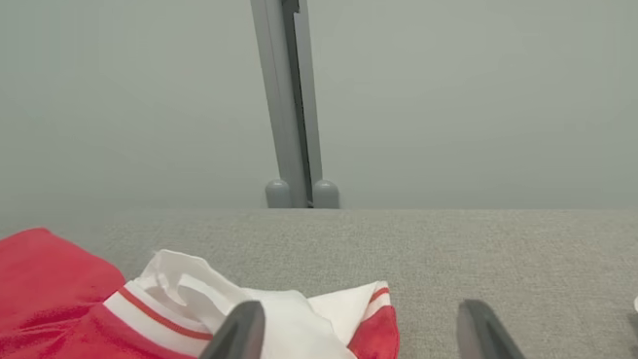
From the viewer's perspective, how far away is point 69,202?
83.9cm

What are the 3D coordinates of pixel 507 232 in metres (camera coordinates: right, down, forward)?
(0.146, 0.040, 0.364)

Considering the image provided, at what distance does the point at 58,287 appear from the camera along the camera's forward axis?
10.38 inches

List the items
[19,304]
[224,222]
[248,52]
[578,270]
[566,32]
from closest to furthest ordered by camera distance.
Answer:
1. [19,304]
2. [578,270]
3. [224,222]
4. [566,32]
5. [248,52]

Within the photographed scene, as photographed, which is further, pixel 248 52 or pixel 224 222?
pixel 248 52

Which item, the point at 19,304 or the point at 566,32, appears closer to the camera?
the point at 19,304

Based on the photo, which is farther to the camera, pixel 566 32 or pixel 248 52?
pixel 248 52

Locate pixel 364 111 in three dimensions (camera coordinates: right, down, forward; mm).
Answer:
(62, -93, 695)

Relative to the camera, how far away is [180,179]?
0.788 metres

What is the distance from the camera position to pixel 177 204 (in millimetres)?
807

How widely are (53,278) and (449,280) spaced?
0.239 meters

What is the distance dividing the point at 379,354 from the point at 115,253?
0.792 feet

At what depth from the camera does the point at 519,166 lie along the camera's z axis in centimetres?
68.9

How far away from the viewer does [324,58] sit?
67.4 cm

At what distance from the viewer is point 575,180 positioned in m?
0.683

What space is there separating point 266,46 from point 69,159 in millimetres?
375

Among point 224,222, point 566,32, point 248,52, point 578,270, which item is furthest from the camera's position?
point 248,52

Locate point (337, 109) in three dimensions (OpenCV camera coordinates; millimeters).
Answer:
(26, -95, 700)

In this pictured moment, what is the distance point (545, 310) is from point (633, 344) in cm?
5.0

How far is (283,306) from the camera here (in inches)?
8.50

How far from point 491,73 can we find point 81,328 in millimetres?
578

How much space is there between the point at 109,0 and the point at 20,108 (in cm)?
23.4

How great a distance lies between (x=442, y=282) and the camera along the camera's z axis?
306 millimetres
